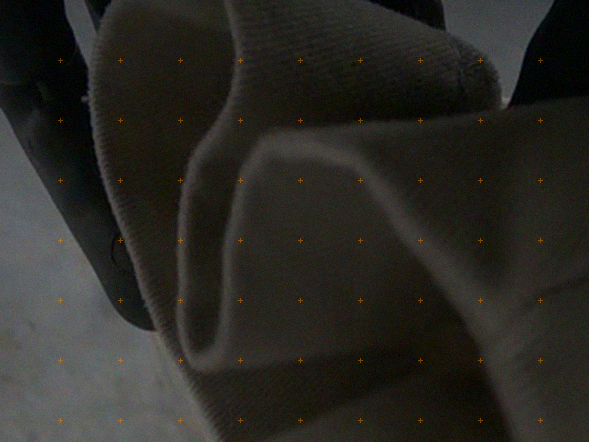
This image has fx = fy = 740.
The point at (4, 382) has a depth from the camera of 790 mm.
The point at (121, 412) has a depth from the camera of 780 mm.
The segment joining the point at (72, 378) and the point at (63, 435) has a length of 67 mm.
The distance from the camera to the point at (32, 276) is 890 mm.
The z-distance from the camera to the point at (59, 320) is 850 mm.
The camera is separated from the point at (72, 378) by 801 mm.
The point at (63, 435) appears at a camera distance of 756 mm.
